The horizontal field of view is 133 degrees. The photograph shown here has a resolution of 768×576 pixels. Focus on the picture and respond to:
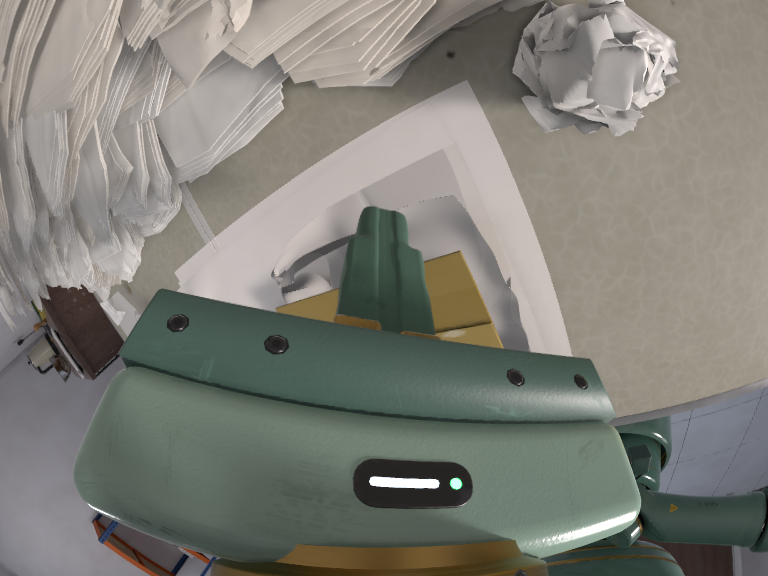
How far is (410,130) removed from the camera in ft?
0.566

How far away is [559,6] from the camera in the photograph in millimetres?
99

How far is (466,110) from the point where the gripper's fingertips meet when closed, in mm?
81

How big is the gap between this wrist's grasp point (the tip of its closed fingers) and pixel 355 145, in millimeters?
73

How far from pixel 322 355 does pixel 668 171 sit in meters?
0.194

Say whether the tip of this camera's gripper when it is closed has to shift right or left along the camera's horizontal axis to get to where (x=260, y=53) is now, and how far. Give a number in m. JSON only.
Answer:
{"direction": "left", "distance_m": 0.055}

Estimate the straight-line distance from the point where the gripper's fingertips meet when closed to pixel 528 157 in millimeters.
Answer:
90

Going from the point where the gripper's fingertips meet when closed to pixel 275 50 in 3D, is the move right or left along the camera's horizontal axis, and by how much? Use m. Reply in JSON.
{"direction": "left", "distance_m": 0.051}

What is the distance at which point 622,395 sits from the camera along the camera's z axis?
0.684 ft

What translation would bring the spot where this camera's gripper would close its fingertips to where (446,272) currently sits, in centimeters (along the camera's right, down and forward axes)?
(3.8, 1.9, 3.7)

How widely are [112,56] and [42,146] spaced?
9.5 centimetres

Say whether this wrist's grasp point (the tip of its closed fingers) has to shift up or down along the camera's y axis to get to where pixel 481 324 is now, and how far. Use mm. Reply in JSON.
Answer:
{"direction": "down", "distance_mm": 50}

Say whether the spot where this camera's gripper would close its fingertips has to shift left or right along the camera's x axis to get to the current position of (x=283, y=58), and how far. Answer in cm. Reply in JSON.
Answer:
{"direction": "left", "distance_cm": 4.7}

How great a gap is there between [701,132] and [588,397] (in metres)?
0.168

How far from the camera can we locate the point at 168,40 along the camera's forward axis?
93 mm

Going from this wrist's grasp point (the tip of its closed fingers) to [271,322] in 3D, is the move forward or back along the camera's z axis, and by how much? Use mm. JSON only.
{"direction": "back", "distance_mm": 87}

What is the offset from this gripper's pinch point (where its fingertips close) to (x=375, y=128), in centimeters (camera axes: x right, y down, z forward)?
(-0.3, -6.6, 2.9)

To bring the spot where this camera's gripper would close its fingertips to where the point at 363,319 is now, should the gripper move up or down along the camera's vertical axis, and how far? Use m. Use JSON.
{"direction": "down", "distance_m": 0.036}

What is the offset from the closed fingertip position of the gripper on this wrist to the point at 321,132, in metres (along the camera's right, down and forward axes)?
(-0.038, -0.071, 0.043)

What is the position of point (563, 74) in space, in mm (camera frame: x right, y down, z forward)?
(69, -82, 96)
